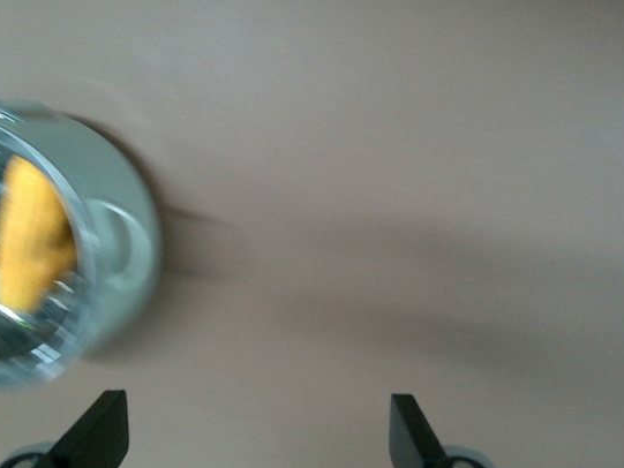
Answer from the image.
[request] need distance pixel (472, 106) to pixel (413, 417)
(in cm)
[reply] ~36.3 centimetres
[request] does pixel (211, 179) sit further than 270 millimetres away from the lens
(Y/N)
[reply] Y
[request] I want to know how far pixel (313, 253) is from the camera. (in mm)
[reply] ~464 millimetres
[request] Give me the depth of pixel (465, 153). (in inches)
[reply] ~17.1 inches
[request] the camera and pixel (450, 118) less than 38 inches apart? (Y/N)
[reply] Y
